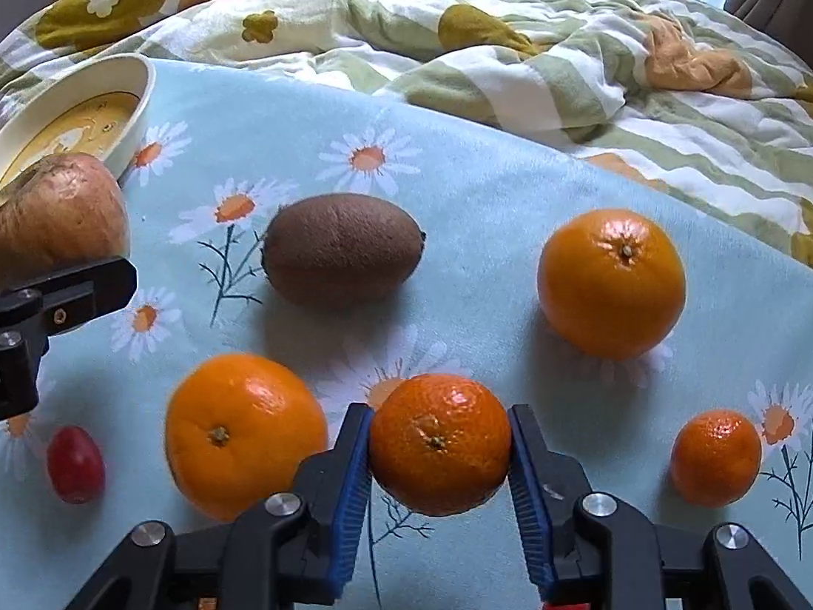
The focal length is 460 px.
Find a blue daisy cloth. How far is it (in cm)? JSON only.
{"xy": [495, 169], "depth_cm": 23.1}
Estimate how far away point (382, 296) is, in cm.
18.4
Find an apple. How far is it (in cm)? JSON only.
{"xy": [47, 221], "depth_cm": 10.4}
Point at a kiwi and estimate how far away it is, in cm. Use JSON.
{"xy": [343, 249], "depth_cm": 16.6}
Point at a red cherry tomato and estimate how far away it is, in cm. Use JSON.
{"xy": [75, 463], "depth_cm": 13.3}
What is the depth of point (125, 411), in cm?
16.6
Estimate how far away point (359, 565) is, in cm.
14.3
